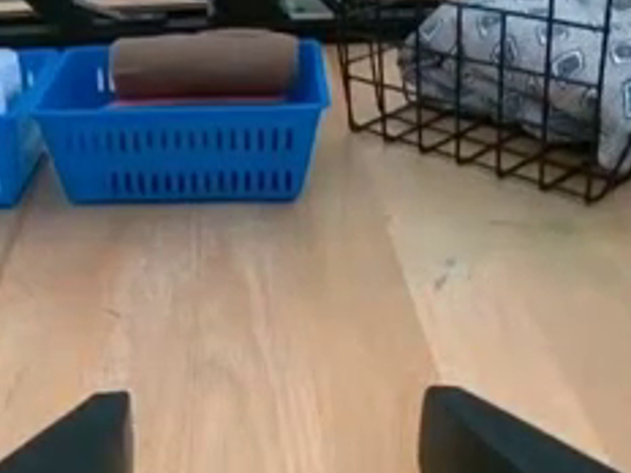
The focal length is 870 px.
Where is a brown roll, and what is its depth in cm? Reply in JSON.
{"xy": [224, 63], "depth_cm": 49.1}
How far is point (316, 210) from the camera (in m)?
0.46
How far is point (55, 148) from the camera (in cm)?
45.6
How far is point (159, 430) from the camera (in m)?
0.32
